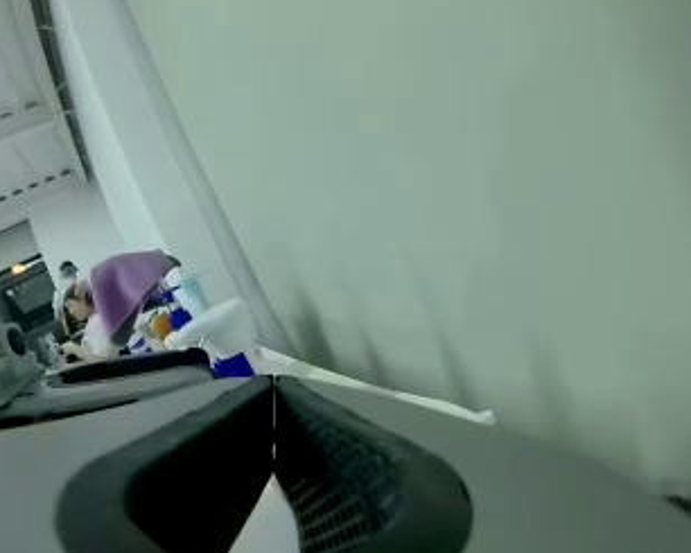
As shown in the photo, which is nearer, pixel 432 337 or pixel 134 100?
pixel 432 337

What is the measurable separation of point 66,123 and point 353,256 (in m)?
3.343

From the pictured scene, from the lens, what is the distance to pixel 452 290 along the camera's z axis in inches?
16.42

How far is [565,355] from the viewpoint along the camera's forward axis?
347 millimetres

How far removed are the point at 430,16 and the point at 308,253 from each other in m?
0.441

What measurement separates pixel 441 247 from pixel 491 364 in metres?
0.166

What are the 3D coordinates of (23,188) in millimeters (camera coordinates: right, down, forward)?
(-4047, -981, 3071)

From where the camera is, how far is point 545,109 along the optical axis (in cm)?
24.1

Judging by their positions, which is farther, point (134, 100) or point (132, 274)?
point (134, 100)

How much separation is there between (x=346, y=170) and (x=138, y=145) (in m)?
0.632

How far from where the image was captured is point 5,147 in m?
2.161

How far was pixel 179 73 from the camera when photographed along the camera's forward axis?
0.645 meters

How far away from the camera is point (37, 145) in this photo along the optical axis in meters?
2.466

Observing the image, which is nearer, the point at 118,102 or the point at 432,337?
the point at 432,337

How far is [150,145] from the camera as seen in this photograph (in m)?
0.744

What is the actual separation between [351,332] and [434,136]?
1.345 ft

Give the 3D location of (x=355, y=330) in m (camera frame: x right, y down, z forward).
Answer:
(0.019, 0.098, 0.632)

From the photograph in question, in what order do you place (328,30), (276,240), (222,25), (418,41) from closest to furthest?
(418,41) < (328,30) < (222,25) < (276,240)

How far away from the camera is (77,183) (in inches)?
138.77

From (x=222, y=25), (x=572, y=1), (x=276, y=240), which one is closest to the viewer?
(x=572, y=1)

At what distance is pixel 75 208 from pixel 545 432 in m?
4.964

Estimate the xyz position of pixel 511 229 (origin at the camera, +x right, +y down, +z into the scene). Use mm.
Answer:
(161, -42, 322)

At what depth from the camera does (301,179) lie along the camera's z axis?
52.0 cm
